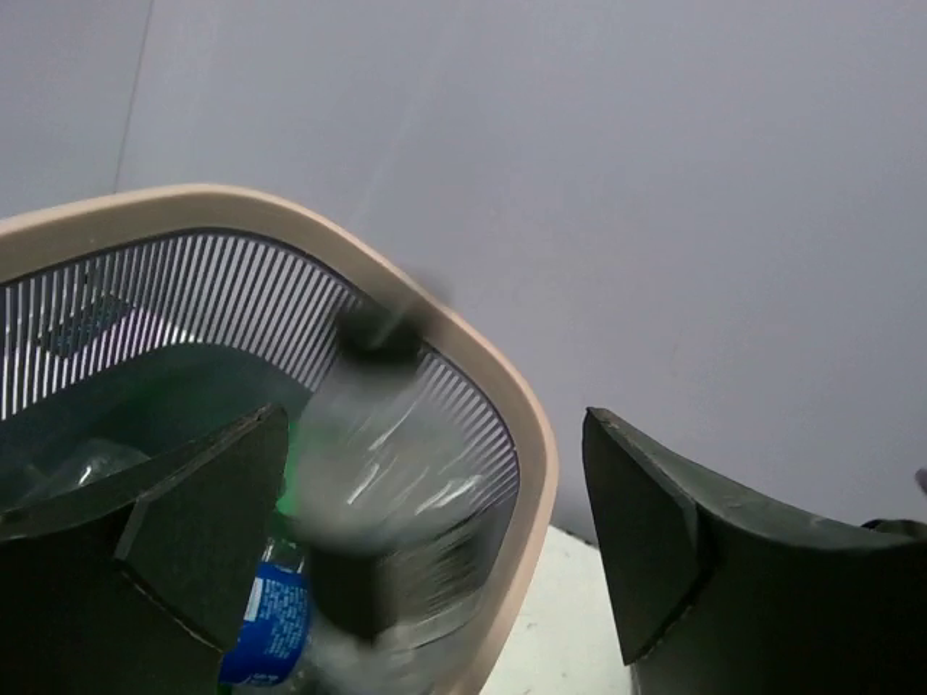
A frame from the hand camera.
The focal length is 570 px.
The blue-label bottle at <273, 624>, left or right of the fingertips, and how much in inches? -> Left 3.5 inches
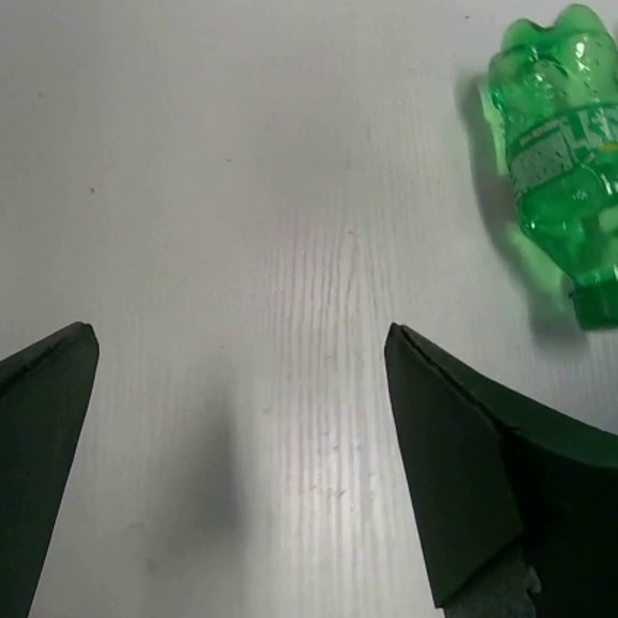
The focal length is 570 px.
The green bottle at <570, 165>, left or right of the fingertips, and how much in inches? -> Right 5.6 inches
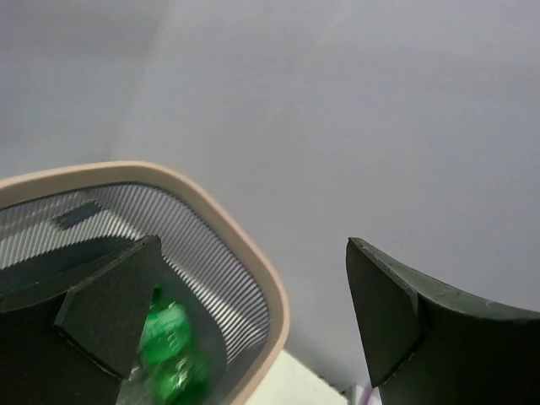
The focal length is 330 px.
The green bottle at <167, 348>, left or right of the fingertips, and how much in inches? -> Left 4.5 inches
